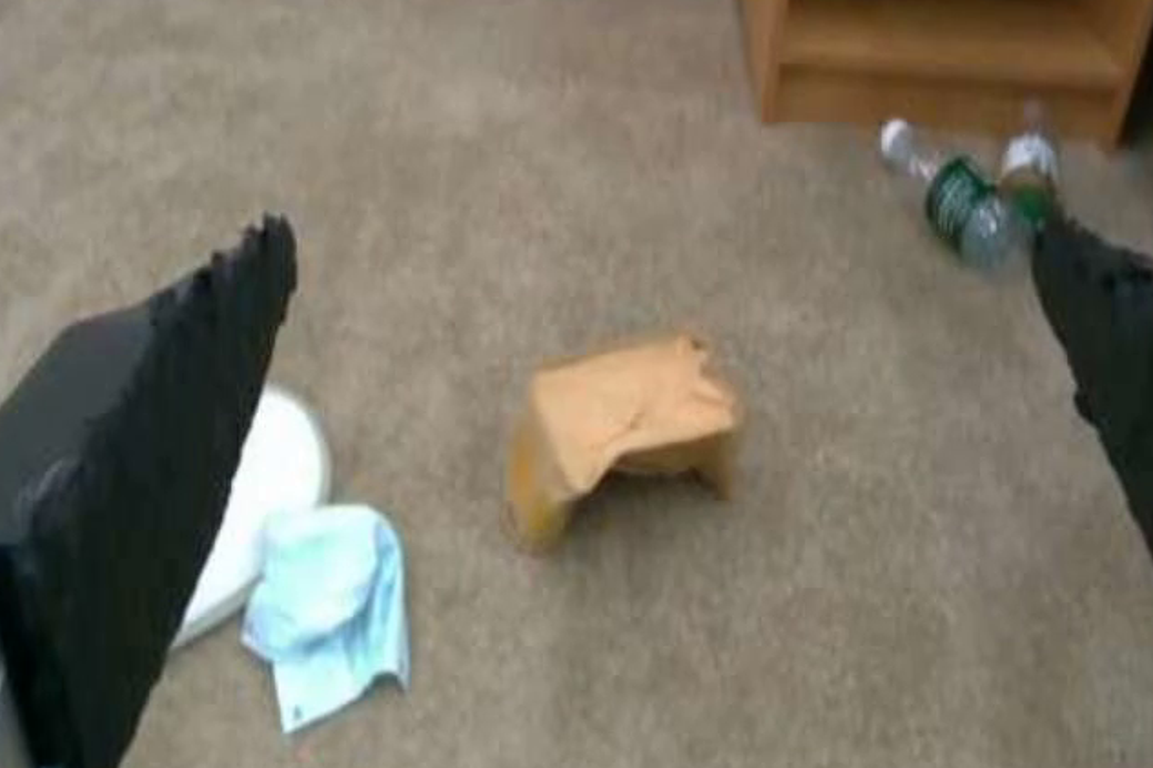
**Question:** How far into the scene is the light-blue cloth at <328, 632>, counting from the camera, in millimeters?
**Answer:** 545 millimeters

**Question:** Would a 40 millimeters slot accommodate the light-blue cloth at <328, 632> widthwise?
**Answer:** No

